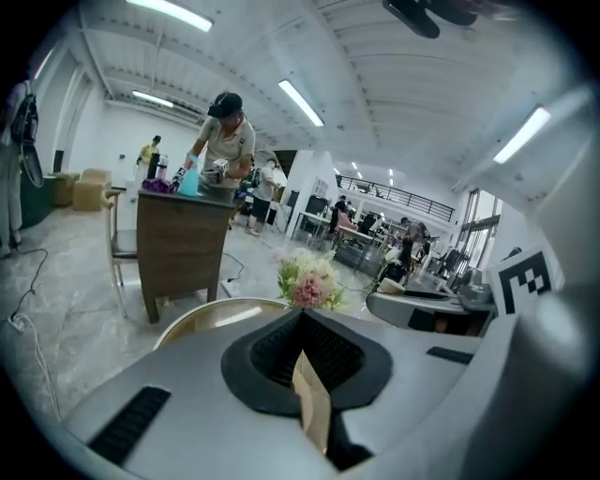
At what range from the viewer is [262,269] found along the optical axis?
5.292 ft

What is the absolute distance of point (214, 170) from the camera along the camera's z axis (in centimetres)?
81.4

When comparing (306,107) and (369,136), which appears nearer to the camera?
(306,107)

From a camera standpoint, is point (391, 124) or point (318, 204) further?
point (318, 204)

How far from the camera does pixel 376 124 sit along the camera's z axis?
6.051ft

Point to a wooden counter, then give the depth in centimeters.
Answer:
(183, 239), 56.7 centimeters

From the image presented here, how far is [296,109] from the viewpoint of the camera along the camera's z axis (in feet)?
7.494

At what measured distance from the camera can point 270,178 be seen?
2.521m

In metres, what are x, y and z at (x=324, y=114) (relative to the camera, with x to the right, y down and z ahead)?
(0.461, -2.434, 2.232)

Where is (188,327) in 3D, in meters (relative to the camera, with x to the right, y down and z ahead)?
(-0.337, 0.268, 0.315)

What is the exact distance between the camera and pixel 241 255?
177.1 cm

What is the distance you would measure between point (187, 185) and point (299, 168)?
3.878 m

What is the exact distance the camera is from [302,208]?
3.673 m

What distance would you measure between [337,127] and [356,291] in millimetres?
2812

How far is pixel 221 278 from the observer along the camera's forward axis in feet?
3.818

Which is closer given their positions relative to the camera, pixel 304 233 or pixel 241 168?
pixel 241 168

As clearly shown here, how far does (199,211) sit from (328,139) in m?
3.713

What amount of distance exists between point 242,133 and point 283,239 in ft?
8.165
